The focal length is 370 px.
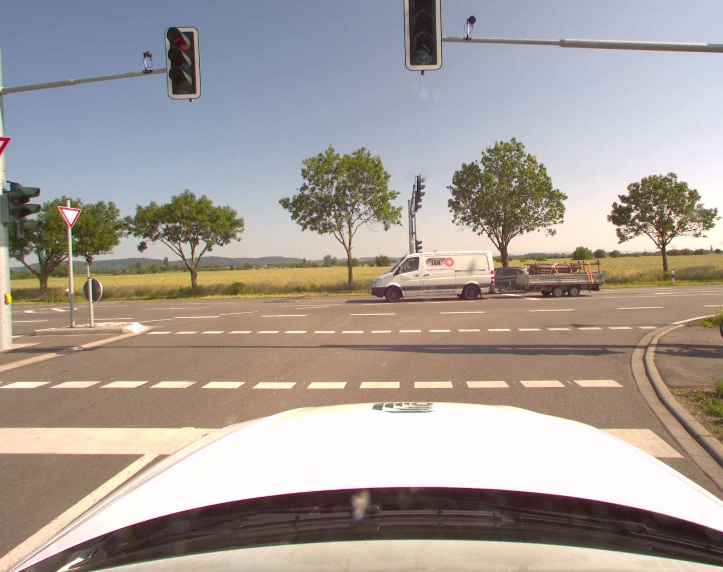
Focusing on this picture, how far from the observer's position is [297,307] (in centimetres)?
1622

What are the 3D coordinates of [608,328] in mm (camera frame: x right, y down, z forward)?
(5710, 968, 8087)

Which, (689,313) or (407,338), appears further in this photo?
(689,313)

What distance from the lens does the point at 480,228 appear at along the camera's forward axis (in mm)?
32280

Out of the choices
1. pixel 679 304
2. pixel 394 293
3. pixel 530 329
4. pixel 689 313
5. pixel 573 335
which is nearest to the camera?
pixel 573 335

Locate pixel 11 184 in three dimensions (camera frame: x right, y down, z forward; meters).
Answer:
(-7.63, -2.23, 8.86)

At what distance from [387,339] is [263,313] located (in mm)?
7343

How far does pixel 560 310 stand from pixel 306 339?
8.26 metres

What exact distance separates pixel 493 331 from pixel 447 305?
20.3ft

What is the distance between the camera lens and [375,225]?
3212 cm

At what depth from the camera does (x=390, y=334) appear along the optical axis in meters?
8.35

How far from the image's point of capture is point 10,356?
7.43 metres

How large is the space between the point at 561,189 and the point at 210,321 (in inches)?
1172

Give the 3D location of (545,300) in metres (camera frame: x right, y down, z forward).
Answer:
(8.04, 0.60, 15.45)

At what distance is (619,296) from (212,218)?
31914 mm

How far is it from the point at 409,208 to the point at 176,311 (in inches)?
579

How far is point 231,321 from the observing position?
1168 centimetres

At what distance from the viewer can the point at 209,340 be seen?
334 inches

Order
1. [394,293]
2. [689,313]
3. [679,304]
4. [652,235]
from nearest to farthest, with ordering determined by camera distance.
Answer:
[689,313] < [679,304] < [394,293] < [652,235]

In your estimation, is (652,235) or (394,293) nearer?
(394,293)

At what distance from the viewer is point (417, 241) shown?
24268mm

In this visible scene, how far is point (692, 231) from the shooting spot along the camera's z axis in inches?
1116
